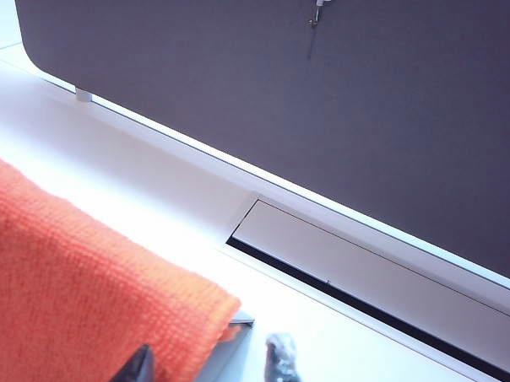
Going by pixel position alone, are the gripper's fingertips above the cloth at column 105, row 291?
no
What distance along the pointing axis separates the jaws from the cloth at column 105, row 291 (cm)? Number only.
2.2
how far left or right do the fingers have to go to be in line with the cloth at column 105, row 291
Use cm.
3.4 to the left
